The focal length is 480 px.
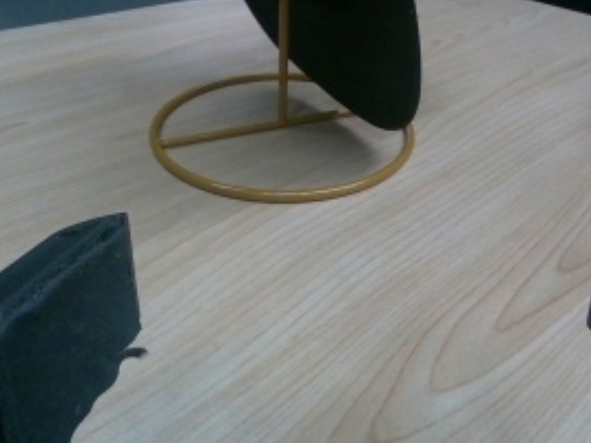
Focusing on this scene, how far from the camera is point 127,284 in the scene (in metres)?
0.09

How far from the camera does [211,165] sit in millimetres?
265

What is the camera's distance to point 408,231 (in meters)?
0.22

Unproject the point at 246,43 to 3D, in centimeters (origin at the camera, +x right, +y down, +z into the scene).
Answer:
(-4.3, -15.8, 42.7)

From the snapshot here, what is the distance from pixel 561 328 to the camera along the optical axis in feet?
0.58

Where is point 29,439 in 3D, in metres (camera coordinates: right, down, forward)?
(-0.035, 0.028, 0.064)

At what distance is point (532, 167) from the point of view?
10.51 inches

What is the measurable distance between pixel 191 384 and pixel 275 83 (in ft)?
0.82

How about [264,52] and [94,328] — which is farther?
[264,52]

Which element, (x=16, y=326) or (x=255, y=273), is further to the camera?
(x=255, y=273)

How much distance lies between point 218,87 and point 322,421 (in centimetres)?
25.8

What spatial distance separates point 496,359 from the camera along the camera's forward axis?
166 millimetres

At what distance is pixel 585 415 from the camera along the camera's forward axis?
14.9cm

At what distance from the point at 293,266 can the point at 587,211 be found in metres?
0.15

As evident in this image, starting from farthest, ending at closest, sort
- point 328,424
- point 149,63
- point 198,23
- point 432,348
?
point 198,23
point 149,63
point 432,348
point 328,424

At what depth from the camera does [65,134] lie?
293 millimetres

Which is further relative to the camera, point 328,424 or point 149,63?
point 149,63

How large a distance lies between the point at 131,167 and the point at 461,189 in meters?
0.18

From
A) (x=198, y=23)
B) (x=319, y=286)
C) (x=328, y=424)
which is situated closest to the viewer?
(x=328, y=424)

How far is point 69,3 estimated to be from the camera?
5.102ft

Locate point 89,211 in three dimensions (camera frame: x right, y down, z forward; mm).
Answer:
(-98, -5, 233)

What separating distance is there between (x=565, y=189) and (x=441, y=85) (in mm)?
143

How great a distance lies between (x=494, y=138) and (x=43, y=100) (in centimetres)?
29.7
